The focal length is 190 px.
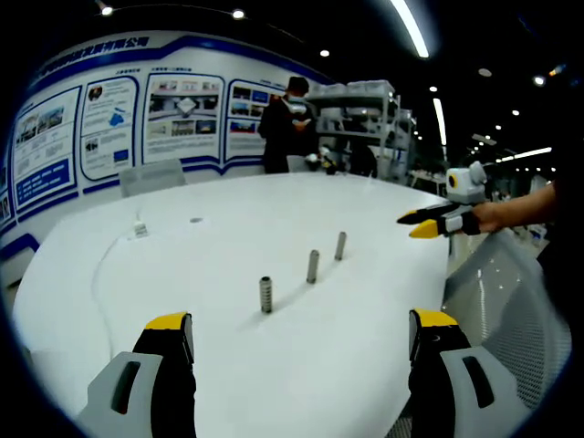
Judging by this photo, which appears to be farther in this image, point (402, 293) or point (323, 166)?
point (323, 166)

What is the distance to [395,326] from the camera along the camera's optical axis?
21.8 cm

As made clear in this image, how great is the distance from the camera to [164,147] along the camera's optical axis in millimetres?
1580

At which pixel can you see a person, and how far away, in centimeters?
(284, 128), 148.5 centimeters

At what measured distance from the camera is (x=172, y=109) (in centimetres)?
146.3

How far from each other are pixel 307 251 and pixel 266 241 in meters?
0.095

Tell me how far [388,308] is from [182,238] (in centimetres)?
45.0

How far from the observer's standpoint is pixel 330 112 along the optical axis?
9.969ft

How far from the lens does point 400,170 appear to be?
2.852 metres

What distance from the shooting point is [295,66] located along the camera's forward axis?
232.0cm

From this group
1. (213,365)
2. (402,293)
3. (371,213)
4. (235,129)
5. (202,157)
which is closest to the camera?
(213,365)

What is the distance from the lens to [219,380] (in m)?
0.137

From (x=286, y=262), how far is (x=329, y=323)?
0.157 m

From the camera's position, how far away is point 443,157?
3561 millimetres

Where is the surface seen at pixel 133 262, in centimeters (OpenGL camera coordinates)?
(-33.6, -7.9, -28.5)

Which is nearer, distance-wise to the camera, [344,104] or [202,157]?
[202,157]

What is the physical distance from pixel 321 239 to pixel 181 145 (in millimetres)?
2038

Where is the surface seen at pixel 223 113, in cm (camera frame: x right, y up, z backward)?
(-89.0, 131.4, -191.7)
